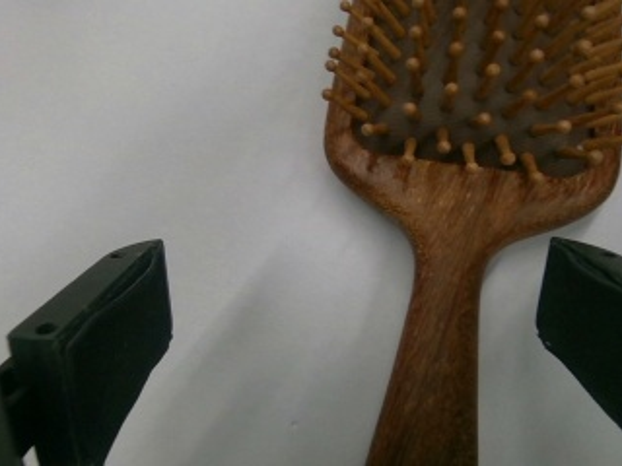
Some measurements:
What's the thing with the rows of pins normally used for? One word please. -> Grooming
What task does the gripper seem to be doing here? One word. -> Grasping
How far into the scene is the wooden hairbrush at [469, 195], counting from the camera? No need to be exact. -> Its depth is about 11 cm.
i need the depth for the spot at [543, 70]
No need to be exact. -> 10 cm from the camera.
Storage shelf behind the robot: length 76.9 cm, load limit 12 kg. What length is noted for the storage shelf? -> The storage shelf is noted as 76.9 cm long.
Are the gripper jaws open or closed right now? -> The gripper jaws are open.
